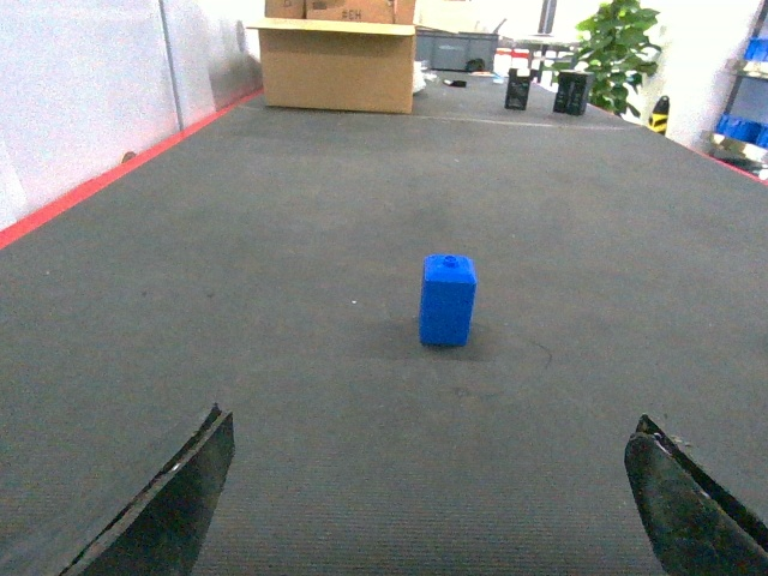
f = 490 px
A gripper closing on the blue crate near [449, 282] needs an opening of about 1.8 inches.
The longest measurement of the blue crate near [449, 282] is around 3.3 inches.
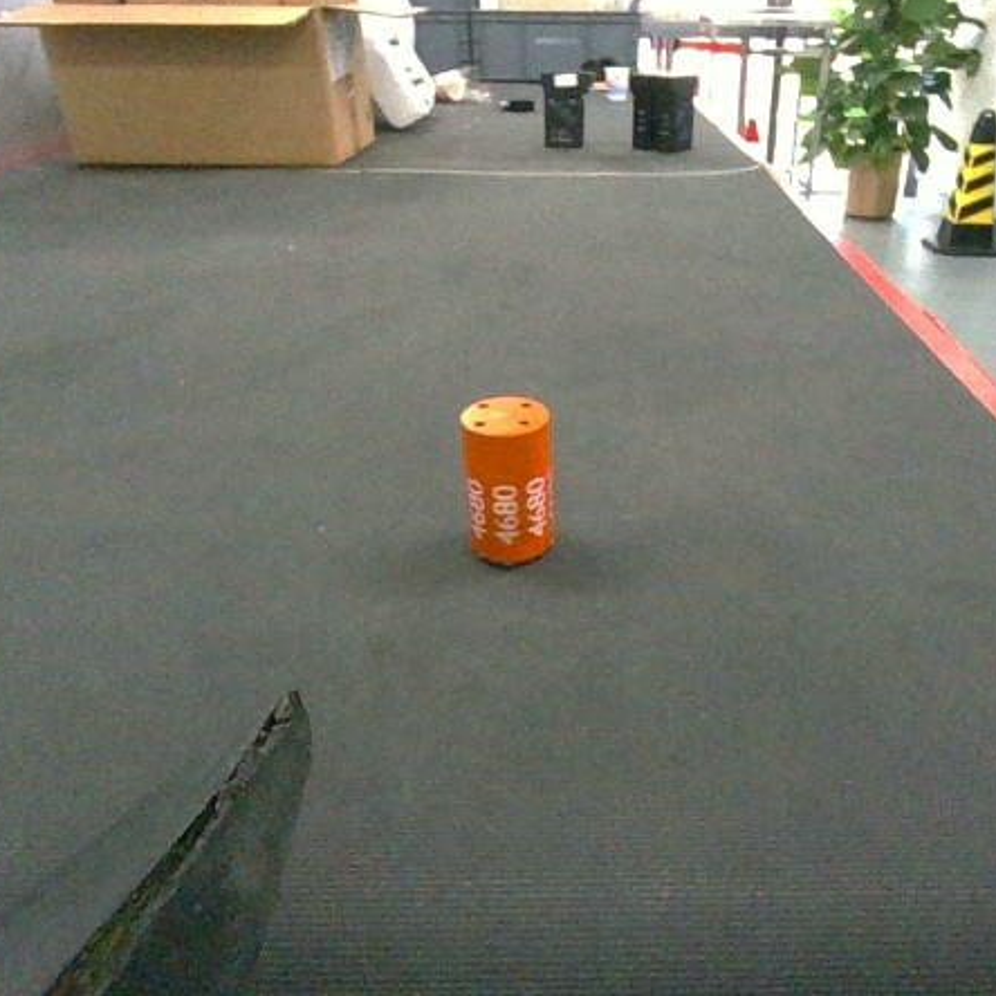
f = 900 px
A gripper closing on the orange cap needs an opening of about 1.6 inches.
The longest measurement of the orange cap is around 3.3 inches.
